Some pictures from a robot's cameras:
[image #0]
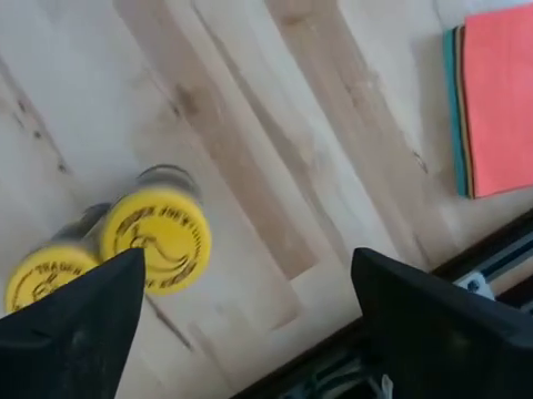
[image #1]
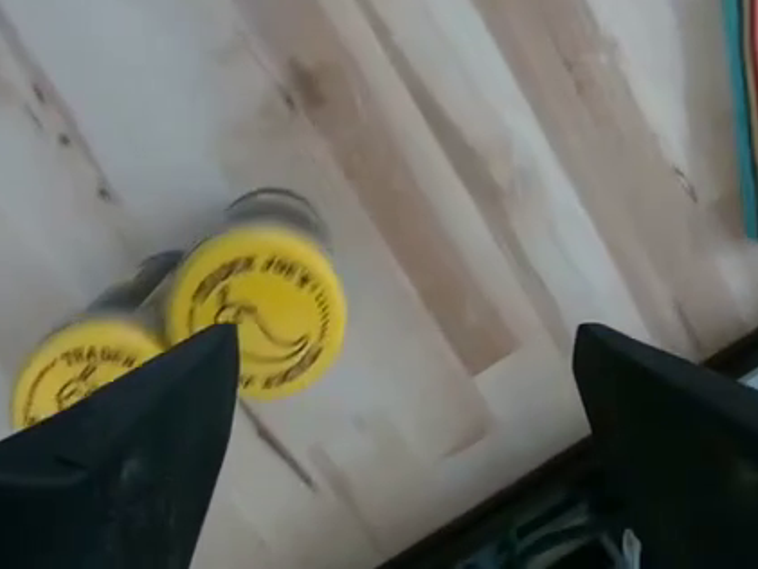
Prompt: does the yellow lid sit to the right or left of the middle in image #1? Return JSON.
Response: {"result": "left"}

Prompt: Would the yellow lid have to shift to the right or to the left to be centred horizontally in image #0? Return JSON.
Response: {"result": "right"}

